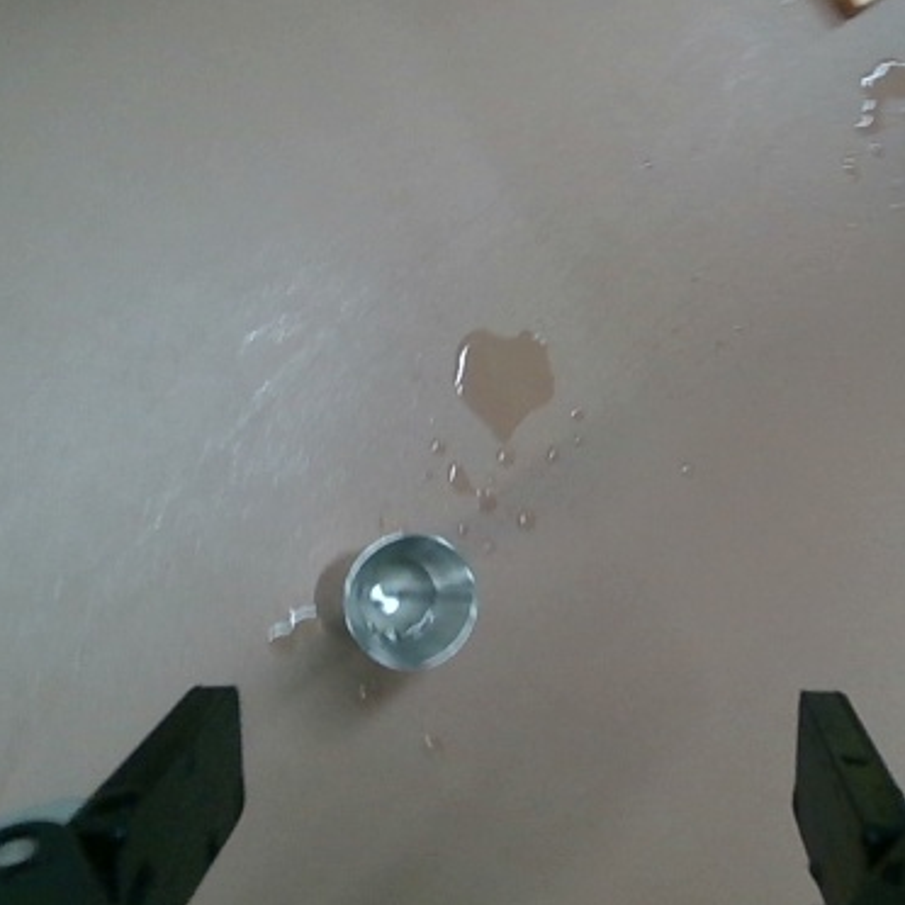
### Can you estimate how wide the metal cup actually is?
47mm

